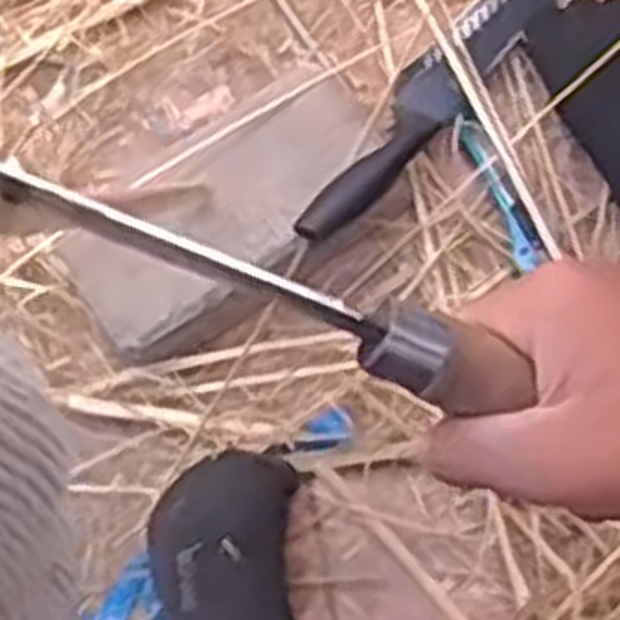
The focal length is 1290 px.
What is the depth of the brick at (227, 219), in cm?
82.2
